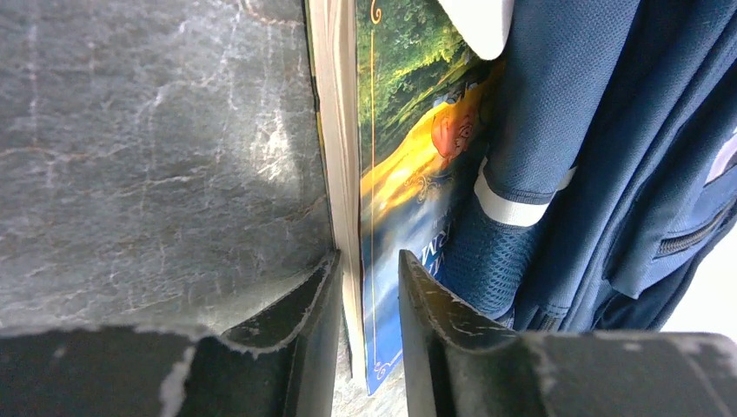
The spot at column 15, row 193 vs the spot at column 646, row 156, which is nearer the lens?
Answer: It's the spot at column 15, row 193.
The spot at column 708, row 79 vs the spot at column 92, row 274, which is nearer the lens?
Answer: It's the spot at column 92, row 274.
The spot at column 73, row 32 vs the spot at column 582, row 327, which is nearer the lens?
Answer: It's the spot at column 73, row 32.
Please report the distance between the lens and the spot at column 273, row 207. Give it in cm.
Answer: It's roughly 11.5 cm from the lens.
